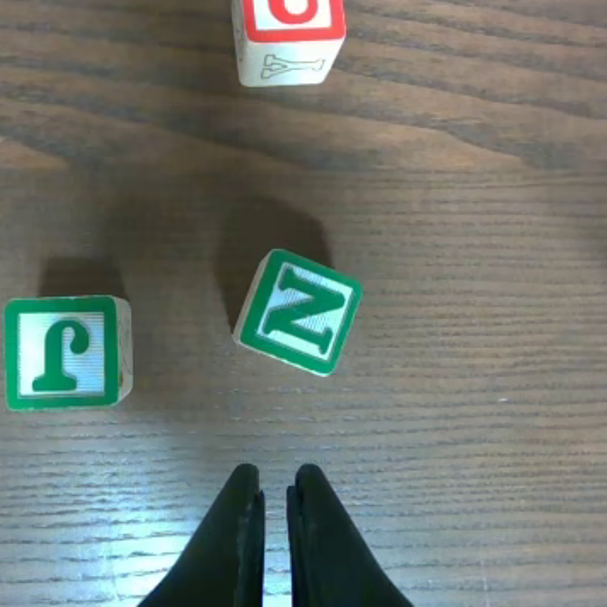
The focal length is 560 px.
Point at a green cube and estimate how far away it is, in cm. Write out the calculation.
Location: (69, 333)
Edges: (66, 297), (70, 406)
Apparent size = sqrt((70 - 66)^2 + (406 - 297)^2) = 109 px
Actual size ≈ 2.9 cm
Distance = focal length * actual size / apparent size = 560 * 2.9 / 109 = 14.9 cm
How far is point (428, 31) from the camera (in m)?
0.20
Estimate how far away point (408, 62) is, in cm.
19.7
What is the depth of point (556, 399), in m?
0.20
